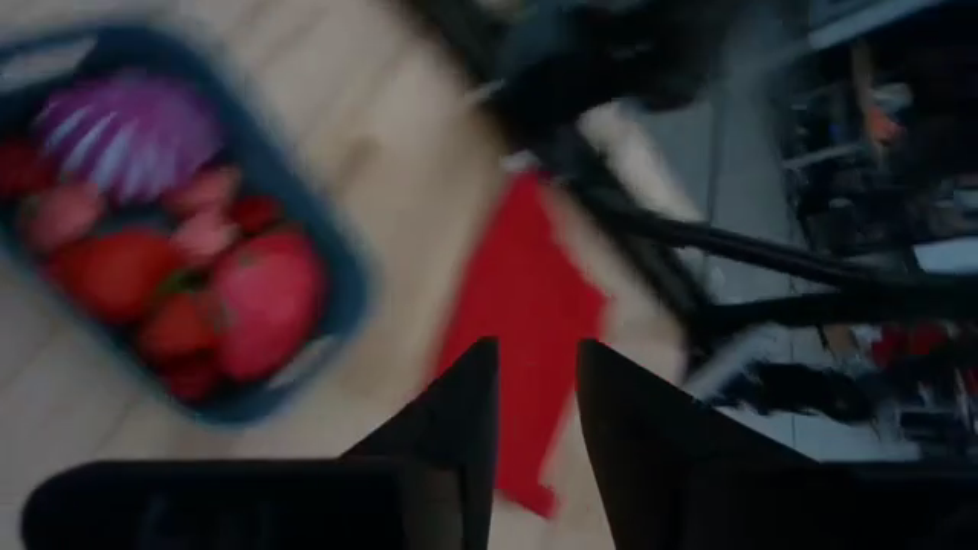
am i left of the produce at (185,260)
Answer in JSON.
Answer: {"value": false}
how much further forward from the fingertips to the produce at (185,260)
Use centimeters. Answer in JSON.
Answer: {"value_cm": 9}
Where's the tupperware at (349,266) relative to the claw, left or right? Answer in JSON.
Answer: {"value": "left"}
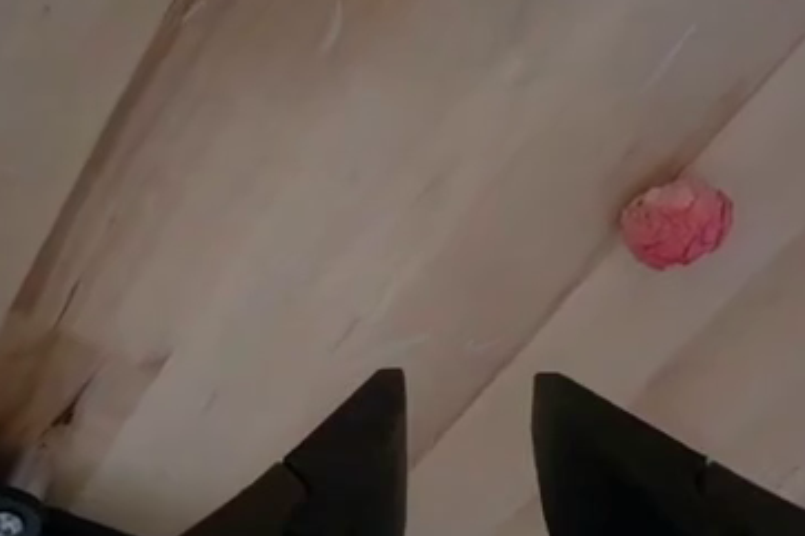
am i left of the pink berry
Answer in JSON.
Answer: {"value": true}
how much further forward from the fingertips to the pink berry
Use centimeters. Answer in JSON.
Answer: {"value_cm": 9}
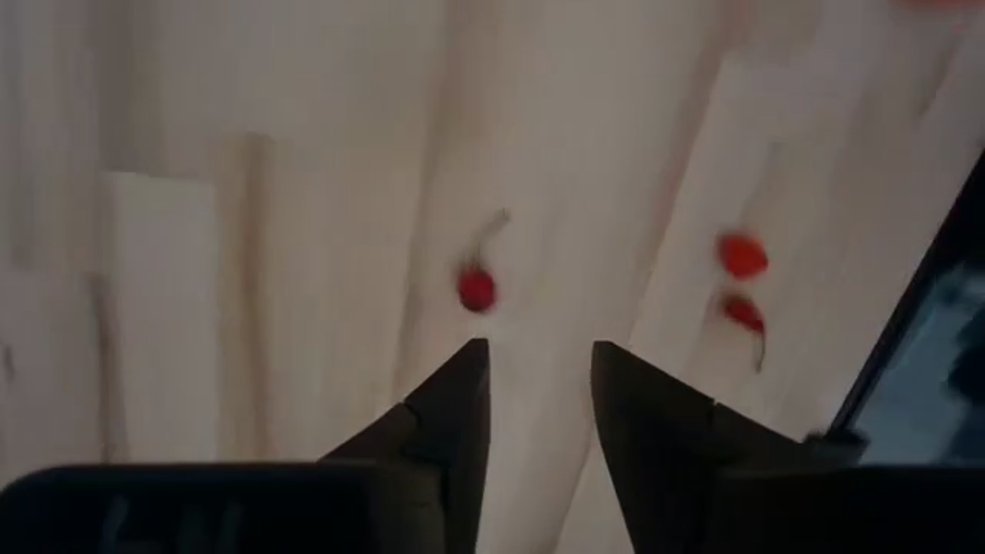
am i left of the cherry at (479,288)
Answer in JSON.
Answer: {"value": false}
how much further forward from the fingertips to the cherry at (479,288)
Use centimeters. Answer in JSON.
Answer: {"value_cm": 14}
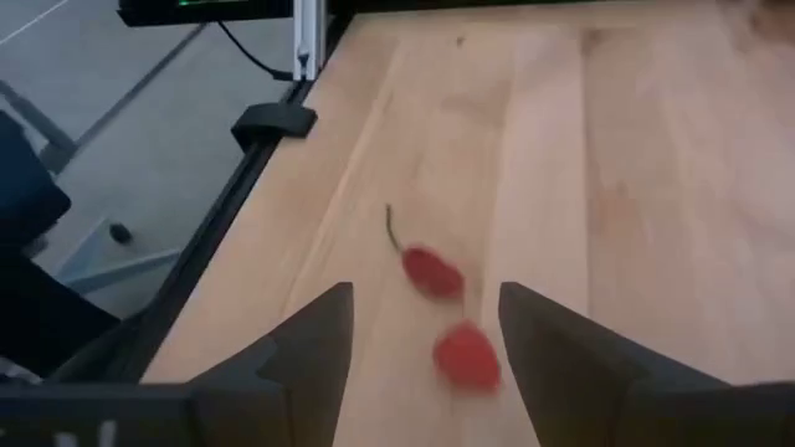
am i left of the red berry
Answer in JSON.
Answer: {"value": true}
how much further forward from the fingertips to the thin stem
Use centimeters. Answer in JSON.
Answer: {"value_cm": 11}
